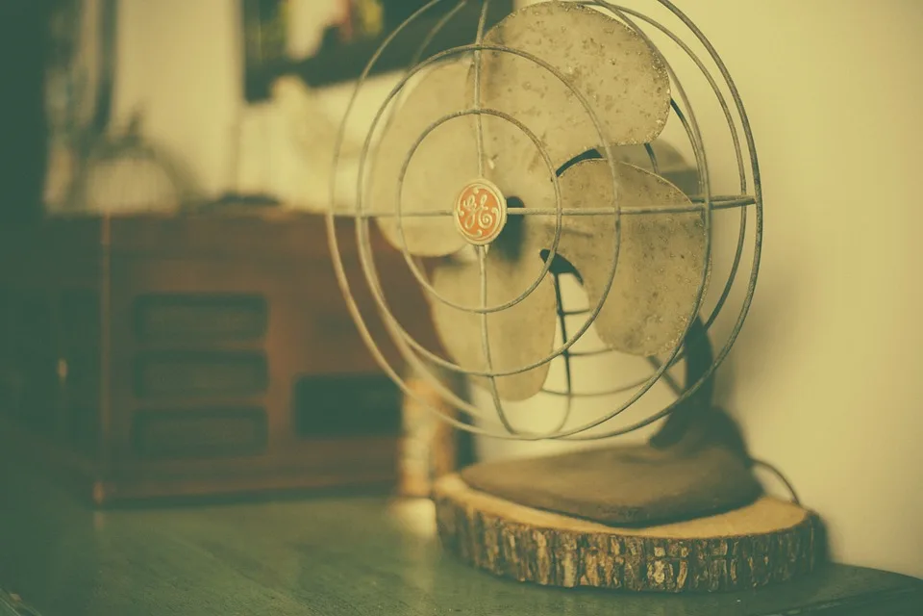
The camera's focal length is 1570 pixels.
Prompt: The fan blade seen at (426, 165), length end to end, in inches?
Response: 5.3 in

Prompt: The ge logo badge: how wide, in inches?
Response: 1.6 in

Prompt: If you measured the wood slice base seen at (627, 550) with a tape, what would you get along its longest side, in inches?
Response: 9.6 in

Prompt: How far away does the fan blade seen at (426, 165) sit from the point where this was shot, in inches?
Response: 43.2 in

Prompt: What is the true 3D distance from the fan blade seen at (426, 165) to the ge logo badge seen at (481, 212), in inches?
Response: 4.0 in

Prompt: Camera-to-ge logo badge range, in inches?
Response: 39.8 in

